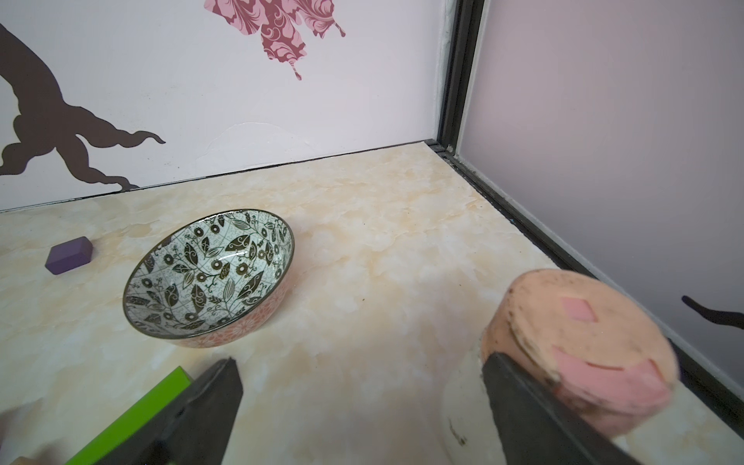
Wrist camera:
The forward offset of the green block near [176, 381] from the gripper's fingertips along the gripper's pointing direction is 4.1 cm.
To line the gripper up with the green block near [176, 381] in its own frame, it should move 11.8 cm left and 6.9 cm down.
